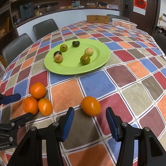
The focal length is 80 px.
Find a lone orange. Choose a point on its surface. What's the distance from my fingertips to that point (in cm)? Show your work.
Where the fingertips would meet: at (90, 109), depth ≈ 12.9 cm
Lone orange: at (91, 105), depth ≈ 12.8 cm
Ahead = object depth - fingertip depth = 12.8 - 12.9 = -0.1 cm
Right of the fingertips ≈ 0.1 cm
Down from the fingertips ≈ -0.6 cm
Total distance = √(ahead² + right² + down²) = √((-0.1)² + 0.1² + (-0.6)²) = 0.6 cm
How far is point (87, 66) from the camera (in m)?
0.20
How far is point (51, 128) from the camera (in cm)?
6.8
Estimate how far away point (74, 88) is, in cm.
17.8
